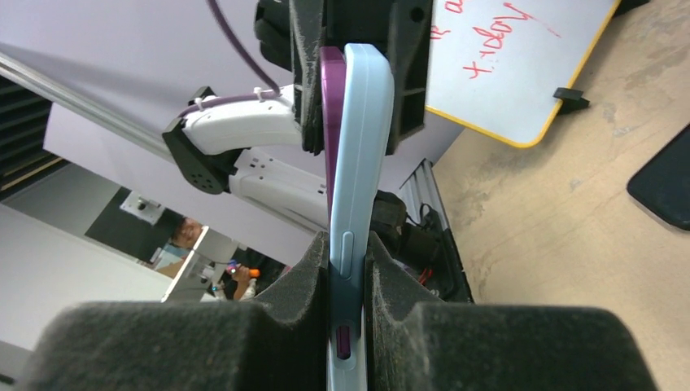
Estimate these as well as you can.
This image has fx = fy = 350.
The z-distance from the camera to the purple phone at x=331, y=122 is 103 mm.
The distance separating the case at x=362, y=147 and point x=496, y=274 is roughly 398 mm.
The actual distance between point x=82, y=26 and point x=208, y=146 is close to 511 mm.
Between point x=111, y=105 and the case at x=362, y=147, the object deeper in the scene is point x=111, y=105.
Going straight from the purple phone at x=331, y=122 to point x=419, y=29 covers 111 mm.
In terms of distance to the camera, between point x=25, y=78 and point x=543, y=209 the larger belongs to point x=25, y=78.
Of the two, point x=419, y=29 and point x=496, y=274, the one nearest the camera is point x=419, y=29.
